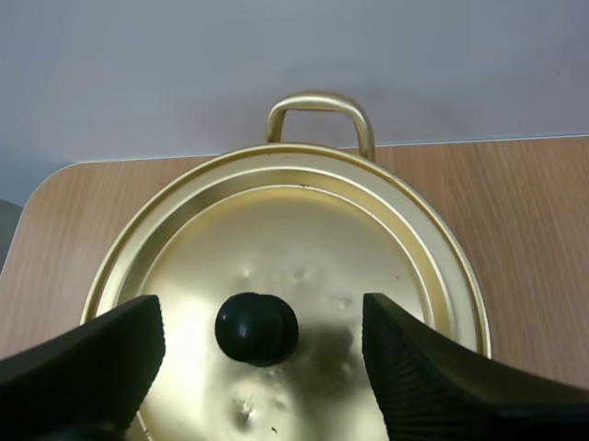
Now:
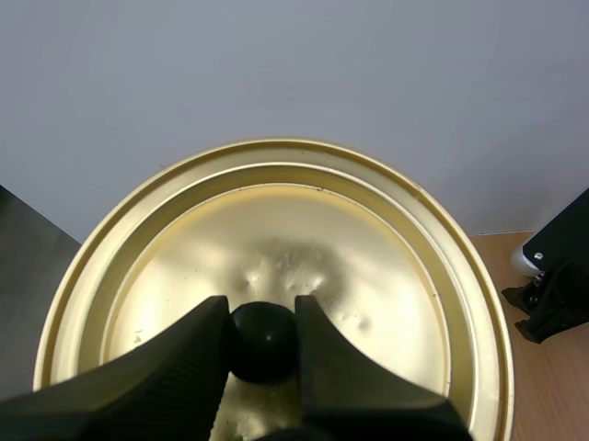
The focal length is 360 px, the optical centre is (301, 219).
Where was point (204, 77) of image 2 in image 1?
out of view
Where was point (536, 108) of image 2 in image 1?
out of view
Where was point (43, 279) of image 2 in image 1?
out of view
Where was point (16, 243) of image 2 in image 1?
out of view
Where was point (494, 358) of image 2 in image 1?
moved
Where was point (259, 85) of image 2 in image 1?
out of view
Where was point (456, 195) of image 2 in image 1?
out of view
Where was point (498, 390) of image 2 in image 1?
moved
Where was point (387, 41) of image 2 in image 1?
out of view
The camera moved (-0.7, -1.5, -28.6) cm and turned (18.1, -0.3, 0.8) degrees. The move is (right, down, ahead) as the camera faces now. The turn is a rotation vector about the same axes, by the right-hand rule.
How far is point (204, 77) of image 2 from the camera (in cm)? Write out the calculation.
Match in image 1: out of view, so can't triangulate
Depth by eye ≈ 31.7 cm
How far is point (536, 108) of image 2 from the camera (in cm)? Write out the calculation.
Match in image 1: out of view, so can't triangulate
Depth by eye ≈ 33.8 cm
